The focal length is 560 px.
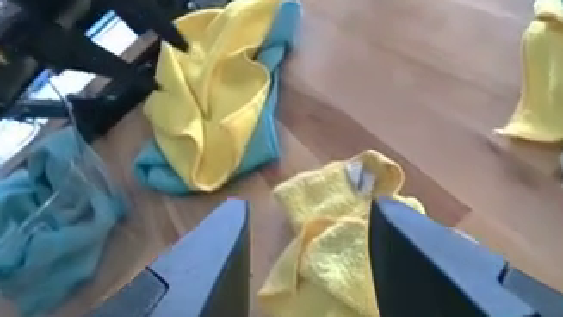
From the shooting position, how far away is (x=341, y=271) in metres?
0.317

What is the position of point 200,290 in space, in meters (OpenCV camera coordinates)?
(-0.010, 0.016, 0.068)

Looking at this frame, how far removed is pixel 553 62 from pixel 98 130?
0.541m

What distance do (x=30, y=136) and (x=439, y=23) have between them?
51.3 cm

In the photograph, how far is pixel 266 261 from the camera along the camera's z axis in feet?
1.355

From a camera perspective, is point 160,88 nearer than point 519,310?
No

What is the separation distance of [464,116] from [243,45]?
0.812 ft

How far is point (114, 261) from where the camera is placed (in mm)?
518

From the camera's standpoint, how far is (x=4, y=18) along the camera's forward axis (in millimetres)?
359

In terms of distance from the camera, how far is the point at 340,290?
0.308m

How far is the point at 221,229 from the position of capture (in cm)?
8.8

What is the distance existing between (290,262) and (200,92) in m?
0.245

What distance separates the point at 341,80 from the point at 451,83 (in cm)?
10.9

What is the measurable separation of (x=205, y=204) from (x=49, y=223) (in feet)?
0.472

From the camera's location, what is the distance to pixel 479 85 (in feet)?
1.315

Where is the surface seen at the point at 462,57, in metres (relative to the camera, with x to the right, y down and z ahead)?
(0.138, -0.078, 0.428)

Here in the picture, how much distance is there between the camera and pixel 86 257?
513mm

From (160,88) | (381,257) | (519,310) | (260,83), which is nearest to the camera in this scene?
(519,310)

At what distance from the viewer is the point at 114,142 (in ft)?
2.216

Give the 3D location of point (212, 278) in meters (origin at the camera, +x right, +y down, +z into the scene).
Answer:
(-0.009, 0.015, 0.072)

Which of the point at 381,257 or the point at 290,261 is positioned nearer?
the point at 381,257

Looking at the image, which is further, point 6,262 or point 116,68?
point 6,262

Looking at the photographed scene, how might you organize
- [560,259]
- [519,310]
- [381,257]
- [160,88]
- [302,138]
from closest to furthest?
[519,310] < [381,257] < [560,259] < [302,138] < [160,88]
